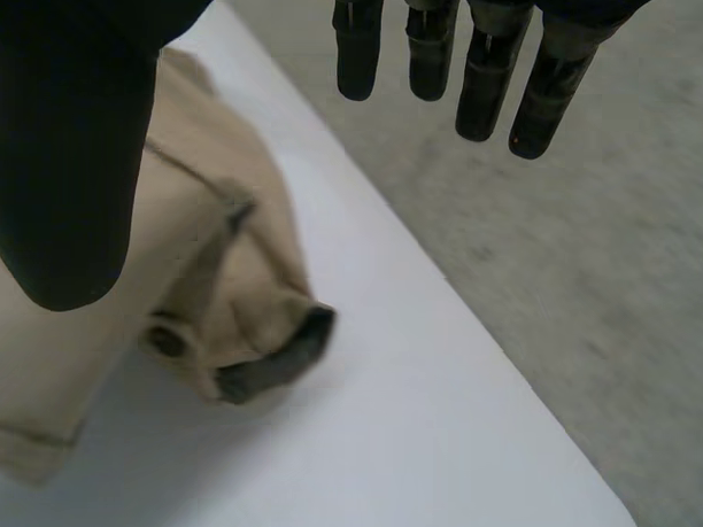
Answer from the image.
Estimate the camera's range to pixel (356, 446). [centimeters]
41.1 cm.
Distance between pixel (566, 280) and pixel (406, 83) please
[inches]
Somewhere around 15.7 in.
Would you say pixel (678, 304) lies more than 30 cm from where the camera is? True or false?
true
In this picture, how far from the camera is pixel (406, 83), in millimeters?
739 mm, roughly.
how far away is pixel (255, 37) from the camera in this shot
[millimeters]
About 859 mm.
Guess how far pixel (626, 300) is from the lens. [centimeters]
Pixel (626, 300) sits about 62.6 cm away.
